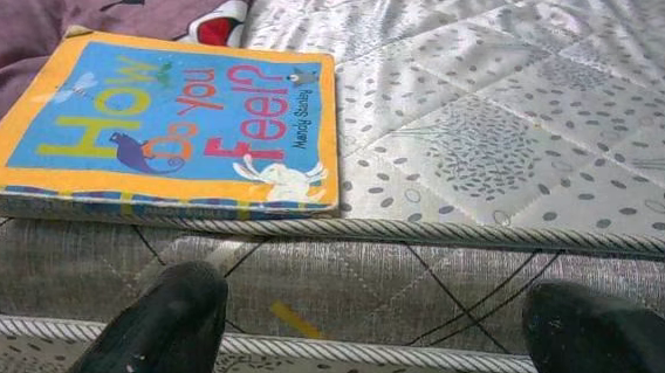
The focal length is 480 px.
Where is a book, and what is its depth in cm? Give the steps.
Location: (171, 119)
Opposite edges: (8, 112), (336, 135)
Span in the image = √((336 - 8)² + (135 - 112)²) = 329 px
Physical span ≈ 18.6 cm
Distance from the camera = focal length × physical span / span in the image = 480 × 18.6 / 329 = 27.1 cm
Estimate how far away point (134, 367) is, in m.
0.063
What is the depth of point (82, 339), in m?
0.276
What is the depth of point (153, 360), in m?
0.065
